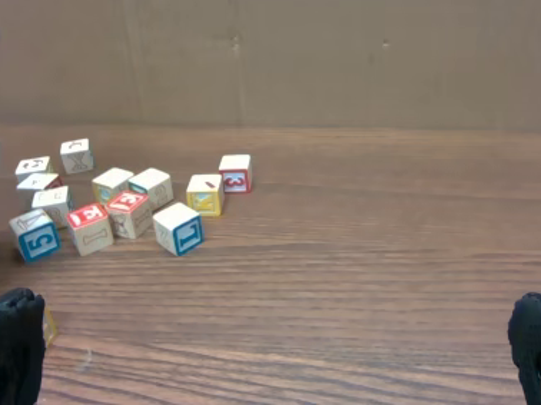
* **the lettered cube at (205, 183) / the A-lettered cube at (88, 219) distance (inches):** 4
